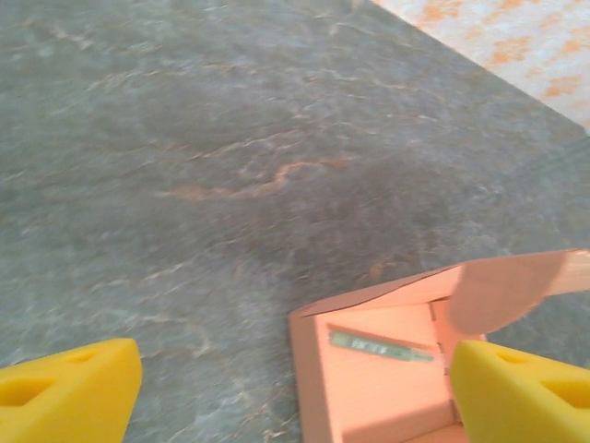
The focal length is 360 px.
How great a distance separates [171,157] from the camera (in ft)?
0.819

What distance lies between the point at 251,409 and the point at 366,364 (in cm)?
9.6

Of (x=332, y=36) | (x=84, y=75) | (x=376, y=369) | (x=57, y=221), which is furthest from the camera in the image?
(x=332, y=36)

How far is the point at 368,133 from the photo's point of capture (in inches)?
14.24

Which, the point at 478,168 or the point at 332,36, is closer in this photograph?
the point at 332,36

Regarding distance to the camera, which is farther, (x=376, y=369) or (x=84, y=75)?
(x=376, y=369)

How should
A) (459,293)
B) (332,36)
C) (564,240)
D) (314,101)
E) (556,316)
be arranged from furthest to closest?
1. (564,240)
2. (556,316)
3. (332,36)
4. (314,101)
5. (459,293)

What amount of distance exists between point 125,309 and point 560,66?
2.211 ft

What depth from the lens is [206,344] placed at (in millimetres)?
222

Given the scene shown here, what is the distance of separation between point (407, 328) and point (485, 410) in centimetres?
23.9

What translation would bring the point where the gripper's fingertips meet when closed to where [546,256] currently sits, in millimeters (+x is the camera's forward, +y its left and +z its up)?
(17, -78, 24)

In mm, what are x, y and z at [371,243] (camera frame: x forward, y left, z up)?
(317, -71, -18)

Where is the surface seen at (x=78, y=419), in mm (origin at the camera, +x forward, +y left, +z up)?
(69, 41, -38)

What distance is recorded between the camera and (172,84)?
26.8cm

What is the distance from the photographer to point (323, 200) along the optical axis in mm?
305

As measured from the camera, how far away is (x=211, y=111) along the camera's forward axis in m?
0.278

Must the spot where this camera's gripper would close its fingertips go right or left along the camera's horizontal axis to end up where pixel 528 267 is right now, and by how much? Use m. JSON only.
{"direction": "right", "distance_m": 0.074}

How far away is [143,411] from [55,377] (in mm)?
148

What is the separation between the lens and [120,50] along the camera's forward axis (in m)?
0.255

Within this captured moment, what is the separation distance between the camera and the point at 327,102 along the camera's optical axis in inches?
13.62

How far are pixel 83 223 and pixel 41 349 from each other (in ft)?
0.227

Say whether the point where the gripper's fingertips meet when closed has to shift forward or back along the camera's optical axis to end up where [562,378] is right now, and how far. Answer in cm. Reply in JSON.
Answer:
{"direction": "back", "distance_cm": 2.4}

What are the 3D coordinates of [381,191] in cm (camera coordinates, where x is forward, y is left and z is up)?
(34.4, -8.6, 2.9)

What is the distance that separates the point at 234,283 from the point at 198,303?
27 mm

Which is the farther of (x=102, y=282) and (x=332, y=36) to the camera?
(x=332, y=36)

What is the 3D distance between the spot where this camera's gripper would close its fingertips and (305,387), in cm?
15.2

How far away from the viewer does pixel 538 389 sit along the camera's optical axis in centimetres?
6.6
